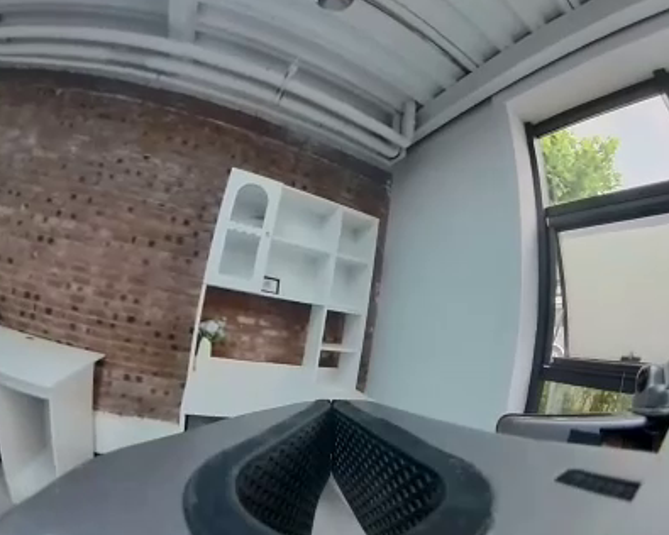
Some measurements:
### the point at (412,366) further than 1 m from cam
Yes

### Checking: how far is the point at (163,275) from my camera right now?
1.32 m

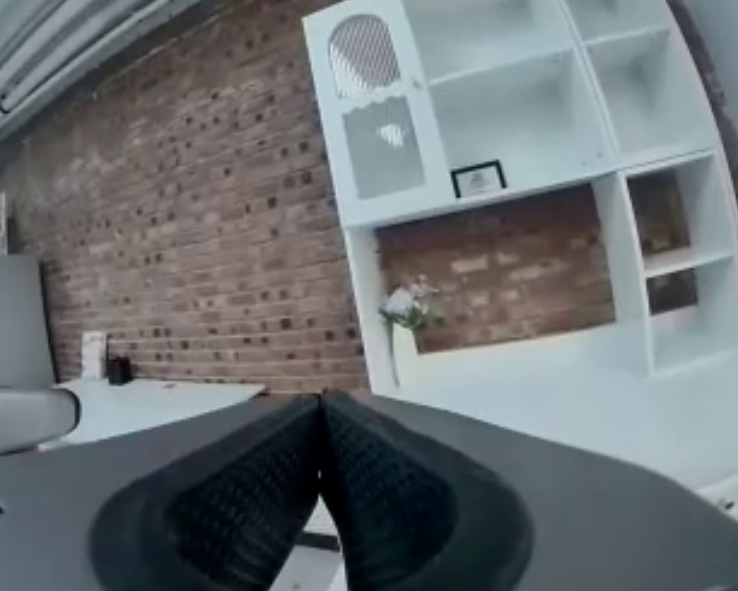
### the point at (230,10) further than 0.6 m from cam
Yes

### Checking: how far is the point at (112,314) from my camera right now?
1.60 m

